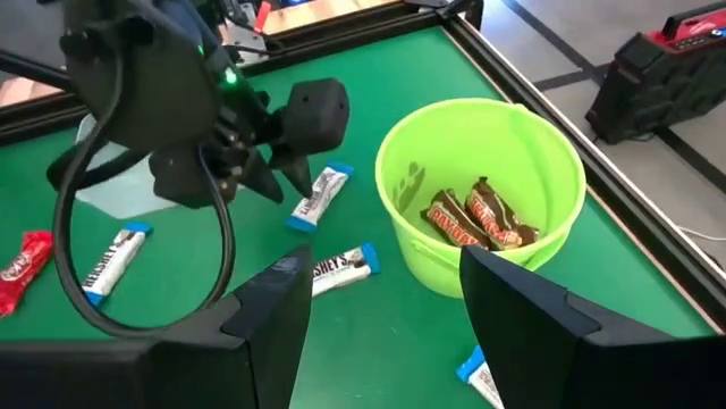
To have my jaws aim straight at the red candy near [20, 272], which way in my camera view: up or down?
[1] up
[2] down
[2] down
How far must I translate sideways so my jaws align with the red candy near [20, 272]?
[1] 35.5 cm to the left
[2] 35.5 cm to the right
[1] 35.5 cm to the left
Need depth of the red candy near [20, 272] from the camera.
[1] 36.8 cm
[2] 56.7 cm
[1] 36.8 cm
